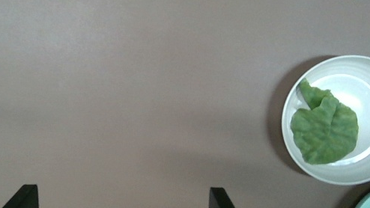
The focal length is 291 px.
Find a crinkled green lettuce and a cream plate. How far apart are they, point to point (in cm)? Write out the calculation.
Crinkled green lettuce: pixel (323, 129), depth ≈ 44.1 cm
Cream plate: pixel (362, 86), depth ≈ 44.5 cm
Offset in the image plane ≈ 9.1 cm
Depth offset = 44.5 - 44.1 = 0.4 cm
Distance = sqrt(offset in the image plane^2 + depth offset^2) = sqrt(9.1^2 + 0.4^2) = 9.1 cm
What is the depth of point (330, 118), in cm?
43.4
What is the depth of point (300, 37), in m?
0.449
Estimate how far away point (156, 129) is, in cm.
46.5
